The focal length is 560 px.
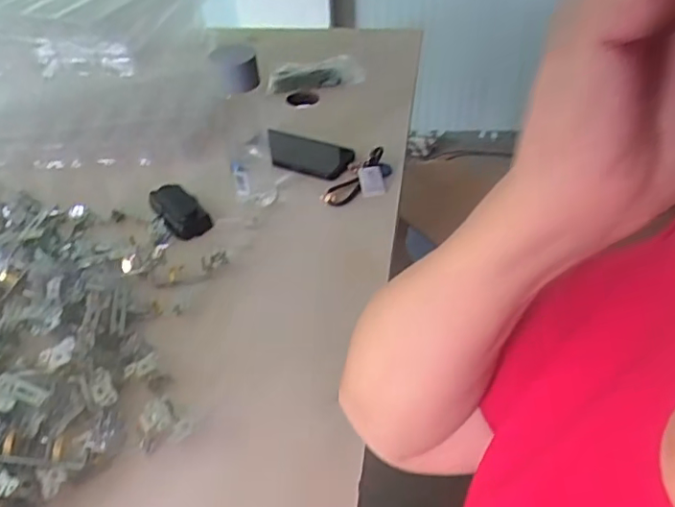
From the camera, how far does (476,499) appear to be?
29.2 centimetres

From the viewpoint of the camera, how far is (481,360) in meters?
0.280

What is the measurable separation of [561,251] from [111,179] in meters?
0.772

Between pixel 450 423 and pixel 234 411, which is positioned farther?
pixel 234 411

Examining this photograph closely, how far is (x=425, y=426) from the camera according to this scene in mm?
322

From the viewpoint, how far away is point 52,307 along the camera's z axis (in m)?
0.605

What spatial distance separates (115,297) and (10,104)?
453 millimetres

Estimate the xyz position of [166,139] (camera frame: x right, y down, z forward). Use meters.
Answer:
(-0.262, -0.174, 0.861)

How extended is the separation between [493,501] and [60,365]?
0.405 metres

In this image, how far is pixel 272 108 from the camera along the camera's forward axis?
40.20 inches

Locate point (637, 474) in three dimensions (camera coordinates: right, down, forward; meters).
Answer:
(0.126, 0.093, 0.237)

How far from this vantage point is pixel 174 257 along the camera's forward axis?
66.3cm

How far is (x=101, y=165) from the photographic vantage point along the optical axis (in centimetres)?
86.5

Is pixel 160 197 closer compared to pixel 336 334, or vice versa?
pixel 336 334

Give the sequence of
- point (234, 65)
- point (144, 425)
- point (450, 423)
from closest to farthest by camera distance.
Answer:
point (450, 423) < point (144, 425) < point (234, 65)

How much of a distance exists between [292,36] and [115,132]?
0.617m

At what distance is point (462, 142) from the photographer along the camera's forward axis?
246.2 centimetres

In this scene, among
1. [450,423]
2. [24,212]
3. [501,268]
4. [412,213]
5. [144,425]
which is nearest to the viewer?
[501,268]

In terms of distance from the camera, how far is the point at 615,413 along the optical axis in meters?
0.256

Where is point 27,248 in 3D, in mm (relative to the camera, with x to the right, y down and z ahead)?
(-385, -7, 698)

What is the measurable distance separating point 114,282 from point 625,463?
20.34 inches

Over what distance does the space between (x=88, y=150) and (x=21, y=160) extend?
0.120 meters

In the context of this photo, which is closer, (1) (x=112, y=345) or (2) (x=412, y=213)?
(1) (x=112, y=345)
